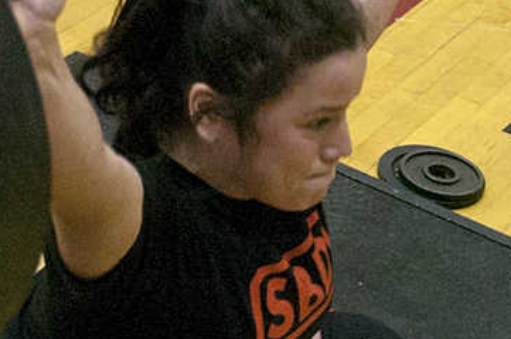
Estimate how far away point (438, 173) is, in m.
2.994
